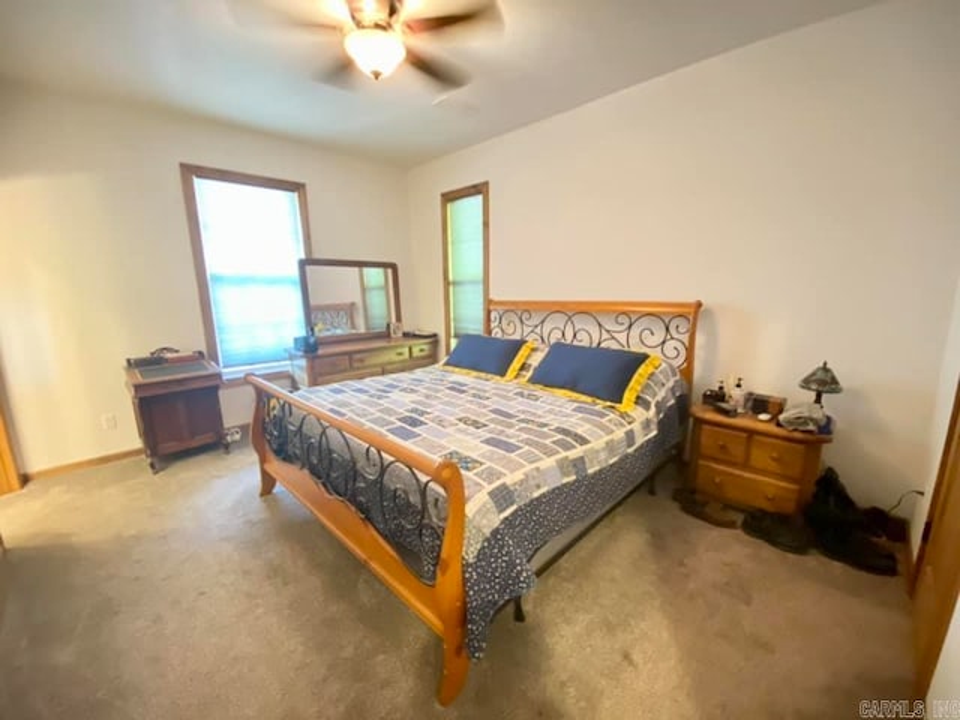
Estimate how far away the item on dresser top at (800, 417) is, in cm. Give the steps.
Edge pixels: (778, 417), (828, 420)
Physical span ≈ 27.5 cm
Span in the image = √((828 - 778)² + (420 - 417)²) = 50 px
Focal length ≈ 390 px
Distance = focal length × physical span / span in the image = 390 × 27.5 / 50 = 214.5 cm
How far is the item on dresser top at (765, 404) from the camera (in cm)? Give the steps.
Edge pixels: (744, 402), (784, 408)
Physical span ≈ 24.5 cm
Span in the image = √((784 - 744)² + (408 - 402)²) = 40 px
Distance = focal length × physical span / span in the image = 390 × 24.5 / 40 = 238.9 cm
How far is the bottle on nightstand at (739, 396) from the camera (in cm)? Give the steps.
Edge pixels: (740, 376), (736, 412)
Physical span ≈ 21.9 cm
Span in the image = √((740 - 736)² + (412 - 376)²) = 36 px
Distance = focal length × physical span / span in the image = 390 × 21.9 / 36 = 237.2 cm
